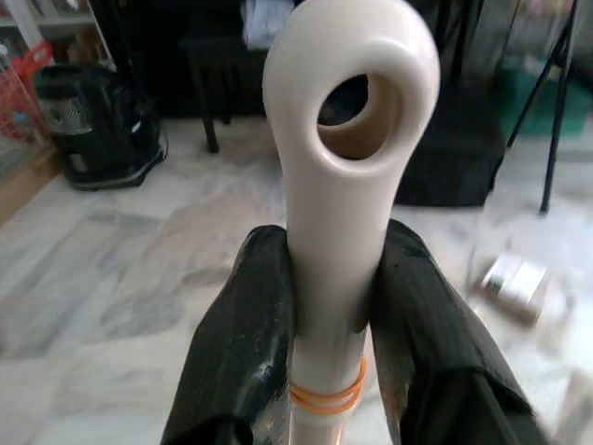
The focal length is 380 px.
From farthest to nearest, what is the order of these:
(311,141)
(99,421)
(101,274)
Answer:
(101,274) → (99,421) → (311,141)

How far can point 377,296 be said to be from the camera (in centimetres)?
7.9

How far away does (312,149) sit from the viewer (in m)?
0.061

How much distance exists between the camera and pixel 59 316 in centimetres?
98.4

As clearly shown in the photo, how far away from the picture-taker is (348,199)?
0.066m

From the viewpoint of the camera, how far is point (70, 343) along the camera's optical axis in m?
0.925

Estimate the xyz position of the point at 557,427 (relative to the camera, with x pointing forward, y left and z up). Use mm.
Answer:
(760, -523, -413)

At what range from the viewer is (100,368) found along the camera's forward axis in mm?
880

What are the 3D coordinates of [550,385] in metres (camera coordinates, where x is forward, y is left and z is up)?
(0.815, -0.548, -0.353)

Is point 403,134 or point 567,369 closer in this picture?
point 403,134

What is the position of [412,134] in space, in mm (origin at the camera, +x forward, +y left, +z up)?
(64, -20, 15)

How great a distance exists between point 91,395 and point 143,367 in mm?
115

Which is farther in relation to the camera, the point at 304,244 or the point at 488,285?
the point at 488,285

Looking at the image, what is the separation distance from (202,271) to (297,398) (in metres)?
1.023

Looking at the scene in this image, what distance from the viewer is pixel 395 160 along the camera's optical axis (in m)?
0.066

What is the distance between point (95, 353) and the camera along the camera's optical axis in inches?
35.58

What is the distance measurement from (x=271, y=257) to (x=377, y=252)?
2.1 cm

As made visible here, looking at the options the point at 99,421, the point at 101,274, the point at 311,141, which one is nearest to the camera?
the point at 311,141

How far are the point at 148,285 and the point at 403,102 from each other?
43.26 inches

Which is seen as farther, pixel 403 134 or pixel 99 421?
pixel 99 421

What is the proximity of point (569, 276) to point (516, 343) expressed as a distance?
0.973 ft

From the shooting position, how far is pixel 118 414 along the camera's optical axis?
813 millimetres

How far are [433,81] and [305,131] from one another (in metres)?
0.023
